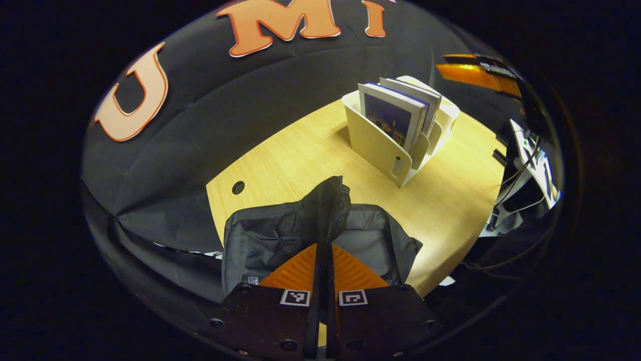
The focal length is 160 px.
For this image, determine the depth of the spot at (375, 204). No need to be exact. -> ~37 cm
Find the distance between the spot at (384, 177) and the camera. No need to be exact. -> ~44 cm
Between the spot at (385, 71) and the spot at (389, 133), which is nearer the lens? -> the spot at (389, 133)
Figure out whether the spot at (183, 193) or the spot at (423, 148) is nearer the camera. -> the spot at (423, 148)
What's the distance from my viewpoint to the spot at (214, 140)? No need to be exact. -> ~45 cm
How far from the spot at (389, 133) is the spot at (375, 204)? No need to be exact. -> ~20 cm
Based on this photo, what's the distance between the spot at (423, 148) and the spot at (384, 177)? No need to be exact. -> ~15 cm
